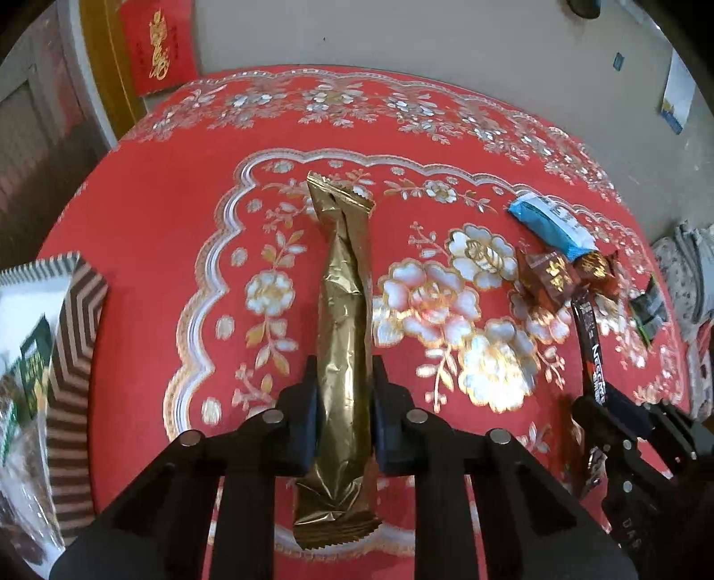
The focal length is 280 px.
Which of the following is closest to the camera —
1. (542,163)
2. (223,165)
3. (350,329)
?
(350,329)

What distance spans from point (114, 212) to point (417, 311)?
0.840 ft

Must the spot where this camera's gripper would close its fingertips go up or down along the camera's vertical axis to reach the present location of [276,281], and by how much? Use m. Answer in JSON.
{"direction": "up", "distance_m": 0.041}

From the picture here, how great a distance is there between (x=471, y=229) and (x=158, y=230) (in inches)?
9.10

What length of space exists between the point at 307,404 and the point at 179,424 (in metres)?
0.08

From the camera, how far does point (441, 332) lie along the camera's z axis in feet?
0.48

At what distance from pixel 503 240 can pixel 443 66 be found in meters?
0.41

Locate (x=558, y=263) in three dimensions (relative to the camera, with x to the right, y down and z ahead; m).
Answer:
(0.144, -0.020, 0.143)

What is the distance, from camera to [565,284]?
140 millimetres

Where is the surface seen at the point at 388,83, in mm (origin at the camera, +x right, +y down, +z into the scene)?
(68, -321, 328)

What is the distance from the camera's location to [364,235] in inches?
5.32

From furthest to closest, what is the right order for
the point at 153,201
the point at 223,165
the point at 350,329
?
the point at 223,165
the point at 153,201
the point at 350,329

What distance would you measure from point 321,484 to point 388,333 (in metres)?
0.08

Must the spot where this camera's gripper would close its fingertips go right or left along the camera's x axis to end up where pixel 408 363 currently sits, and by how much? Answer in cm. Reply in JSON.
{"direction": "right", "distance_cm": 3.3}

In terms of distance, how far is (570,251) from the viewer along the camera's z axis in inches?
5.99

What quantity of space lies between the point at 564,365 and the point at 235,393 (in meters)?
0.20

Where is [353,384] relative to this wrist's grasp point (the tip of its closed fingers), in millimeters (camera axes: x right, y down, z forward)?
(4, -2, -35)

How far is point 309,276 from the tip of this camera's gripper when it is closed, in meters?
0.05

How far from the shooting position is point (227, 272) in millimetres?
152

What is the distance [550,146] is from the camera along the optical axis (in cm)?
31.0

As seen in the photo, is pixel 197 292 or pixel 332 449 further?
pixel 197 292

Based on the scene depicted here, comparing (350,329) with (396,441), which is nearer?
(396,441)

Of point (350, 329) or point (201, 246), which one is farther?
point (201, 246)

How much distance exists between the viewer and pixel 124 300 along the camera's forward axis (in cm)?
13.6

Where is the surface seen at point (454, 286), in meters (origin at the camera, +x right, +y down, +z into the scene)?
(0.068, -0.004, 0.160)

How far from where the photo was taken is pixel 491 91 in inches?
14.61

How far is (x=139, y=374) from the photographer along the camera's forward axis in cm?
11.7
